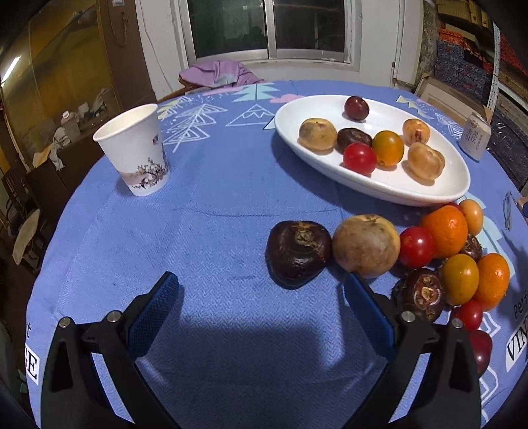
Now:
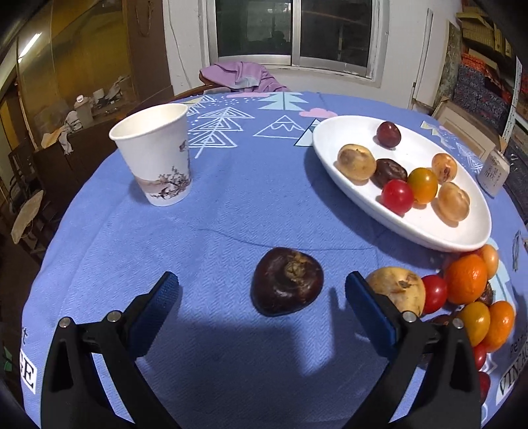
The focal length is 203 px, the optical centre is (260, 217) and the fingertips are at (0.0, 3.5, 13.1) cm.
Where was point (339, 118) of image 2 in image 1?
[305, 99]
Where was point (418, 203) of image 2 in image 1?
[385, 164]
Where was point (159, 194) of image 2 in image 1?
[140, 184]
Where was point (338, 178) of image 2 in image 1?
[299, 150]
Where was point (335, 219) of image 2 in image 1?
[299, 187]
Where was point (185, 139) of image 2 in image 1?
[158, 133]
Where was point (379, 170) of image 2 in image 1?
[342, 138]
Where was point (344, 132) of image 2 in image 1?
[311, 111]
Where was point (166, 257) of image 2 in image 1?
[147, 236]
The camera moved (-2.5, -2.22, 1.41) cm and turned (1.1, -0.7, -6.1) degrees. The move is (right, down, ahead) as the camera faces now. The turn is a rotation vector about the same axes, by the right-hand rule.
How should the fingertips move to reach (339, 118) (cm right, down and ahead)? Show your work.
Same point in image 1: (305, 99)
Lens distortion: too large to triangulate
Depth ≈ 25.0 cm
Right of the camera ≈ 11.3 cm
Down from the camera ≈ -14.2 cm
From the fingertips = (right, down, depth) - fingertips = (11.3, -14.2, 25.0) - (0.0, 3.5, 13.1) = (11.3, -17.7, 11.9) cm
Between the fingers? no
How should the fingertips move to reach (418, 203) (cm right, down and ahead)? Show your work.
Same point in image 1: (385, 164)
Lens distortion: too large to triangulate
Depth ≈ 16.2 cm
Right of the camera ≈ 16.3 cm
Down from the camera ≈ -1.5 cm
From the fingertips = (right, down, depth) - fingertips = (16.3, -1.5, 16.2) - (0.0, 3.5, 13.1) = (16.3, -5.0, 3.1) cm
Between the fingers? no
